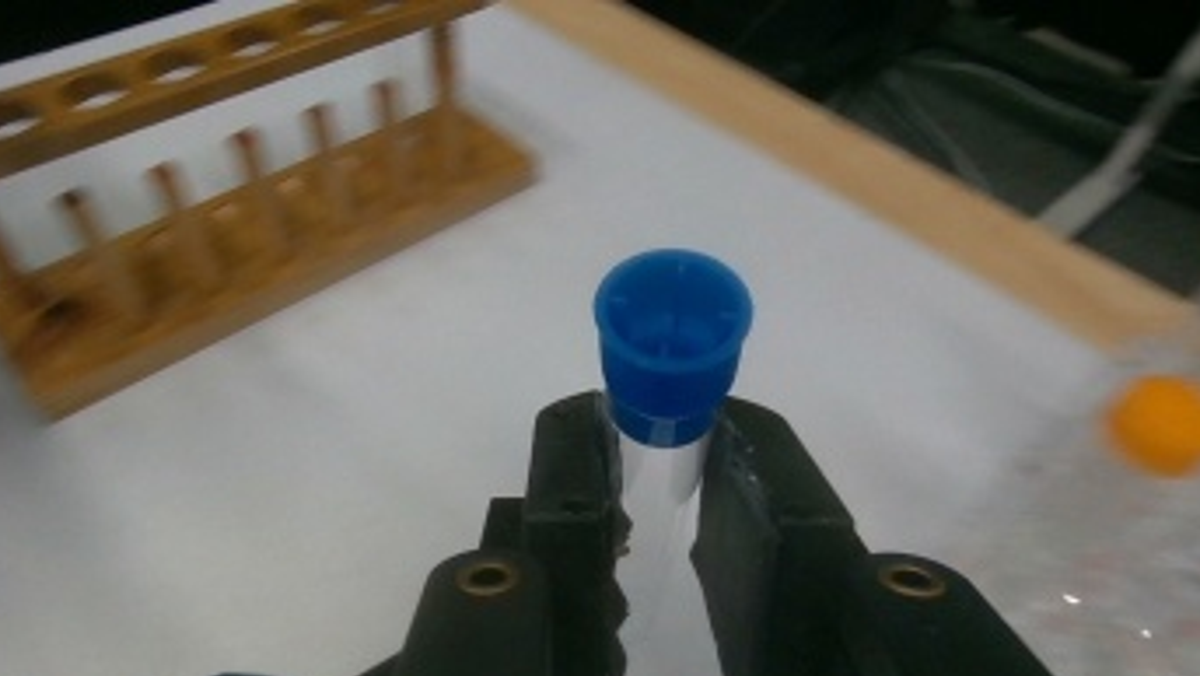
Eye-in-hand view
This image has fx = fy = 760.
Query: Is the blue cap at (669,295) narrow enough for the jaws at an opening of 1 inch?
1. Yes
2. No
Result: 1.
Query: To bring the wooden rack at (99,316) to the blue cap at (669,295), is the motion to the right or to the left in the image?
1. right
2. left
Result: 1.
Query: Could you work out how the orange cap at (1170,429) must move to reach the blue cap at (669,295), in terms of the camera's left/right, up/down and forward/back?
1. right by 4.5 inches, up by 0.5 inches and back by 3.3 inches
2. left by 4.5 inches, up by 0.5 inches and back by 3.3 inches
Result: 2.
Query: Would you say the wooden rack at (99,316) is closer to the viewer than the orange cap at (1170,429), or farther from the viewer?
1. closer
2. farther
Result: 2.
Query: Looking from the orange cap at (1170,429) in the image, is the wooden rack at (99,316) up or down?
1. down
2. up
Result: 2.
